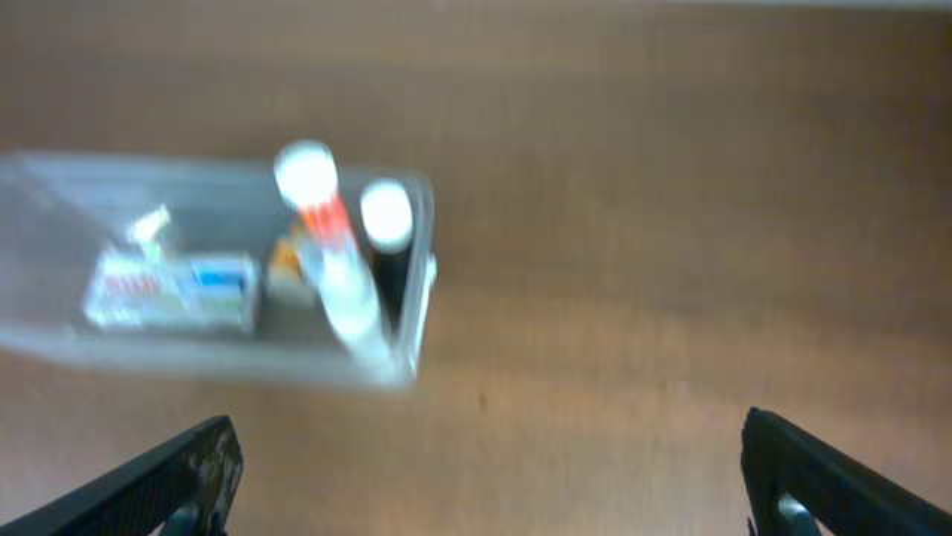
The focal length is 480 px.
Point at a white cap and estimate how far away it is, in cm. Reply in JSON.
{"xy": [384, 201], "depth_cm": 29.9}
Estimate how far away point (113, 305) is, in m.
0.37
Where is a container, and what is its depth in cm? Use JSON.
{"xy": [75, 194], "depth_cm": 39.3}
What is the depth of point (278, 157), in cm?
47.1
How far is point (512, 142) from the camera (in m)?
0.47
